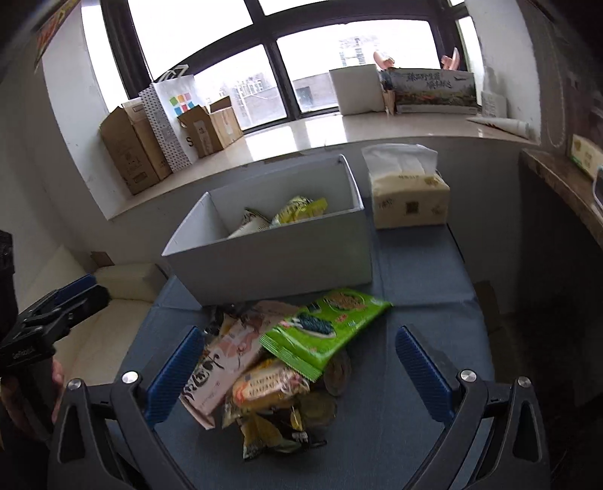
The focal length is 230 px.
Say the depth of pixel [257, 207]. Report lengths in millimeters. Format: JSON
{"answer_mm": 468}
How far away does pixel [239, 303] sit from the point where this was shot in millimeters? Format: JSON
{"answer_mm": 356}
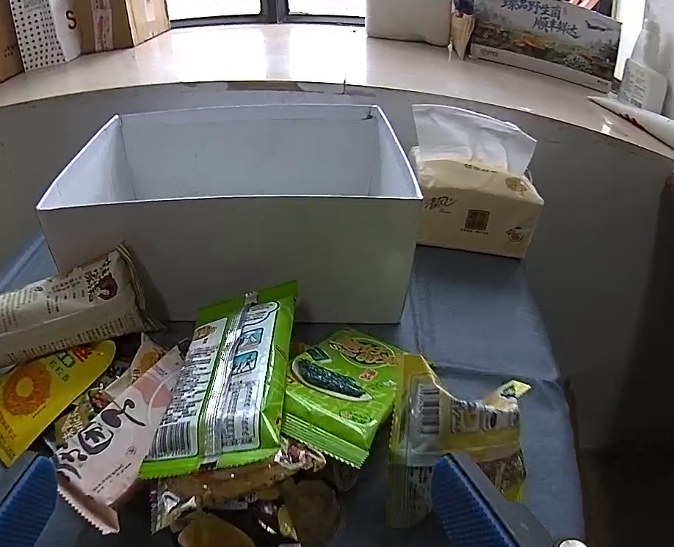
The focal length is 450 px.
Say the depth of pixel [12, 162]. Report lengths in millimeters. Format: JSON
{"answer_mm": 576}
How far away does pixel [371, 81] sit from the point where this was shot in millimeters? Format: JSON
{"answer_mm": 525}
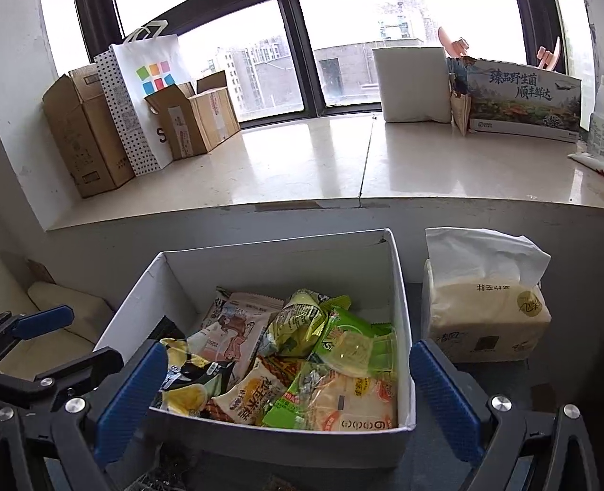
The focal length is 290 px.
Say the depth of pixel [308, 72]. Report lengths in millimeters. Format: JSON
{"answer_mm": 747}
How far away does pixel [257, 300] sit from the point where this was shot in millimeters? Format: JSON
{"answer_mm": 333}
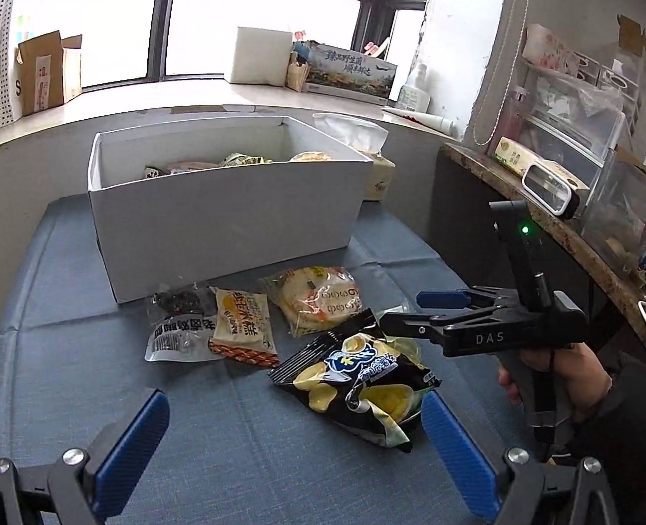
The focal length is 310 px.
Say the depth of pixel [305, 370]. Report lengths in millimeters. Format: JSON
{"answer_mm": 224}
How far away does pixel [385, 293] sit from the point where this was shot in millimeters? Format: JSON
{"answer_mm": 344}
